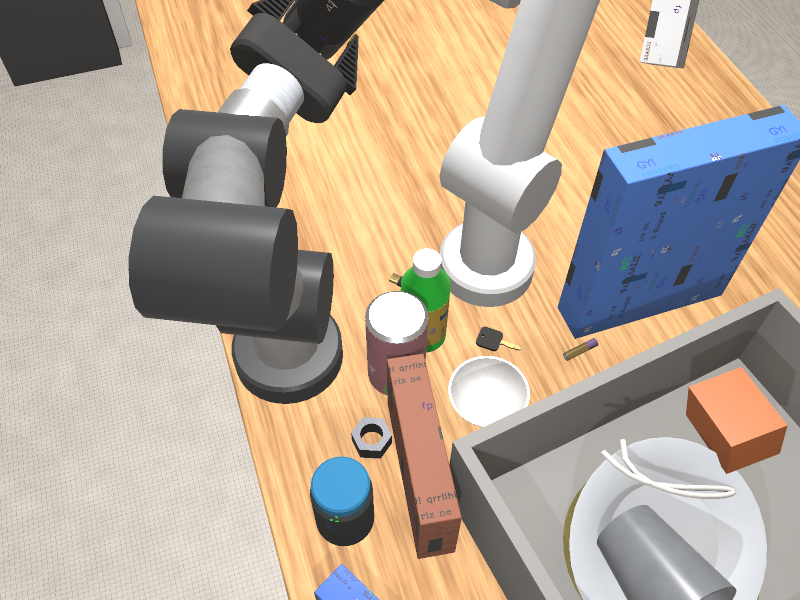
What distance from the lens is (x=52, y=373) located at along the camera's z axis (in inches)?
67.24

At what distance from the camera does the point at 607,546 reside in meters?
0.70

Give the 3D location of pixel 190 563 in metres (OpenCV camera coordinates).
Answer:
(-0.389, 0.489, 1.475)

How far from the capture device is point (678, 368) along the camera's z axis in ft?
2.81

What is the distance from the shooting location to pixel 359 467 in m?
0.76

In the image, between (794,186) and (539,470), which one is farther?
(794,186)

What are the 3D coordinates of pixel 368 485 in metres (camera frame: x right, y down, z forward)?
(-0.030, 0.174, 0.746)

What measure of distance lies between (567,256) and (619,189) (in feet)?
0.91

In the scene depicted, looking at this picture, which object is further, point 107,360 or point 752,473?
point 107,360

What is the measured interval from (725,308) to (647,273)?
0.542 feet

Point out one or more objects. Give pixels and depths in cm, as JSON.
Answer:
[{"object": "key", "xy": [493, 340], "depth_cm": 94.8}, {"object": "box", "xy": [422, 457], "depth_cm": 75.8}]

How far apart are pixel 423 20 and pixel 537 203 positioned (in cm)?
58.4

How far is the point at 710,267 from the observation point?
0.92 m

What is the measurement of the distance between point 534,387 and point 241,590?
81.4 centimetres

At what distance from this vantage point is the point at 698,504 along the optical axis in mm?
769

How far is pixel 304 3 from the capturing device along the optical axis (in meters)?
0.93

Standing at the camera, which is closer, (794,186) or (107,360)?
(794,186)

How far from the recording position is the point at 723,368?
3.047ft
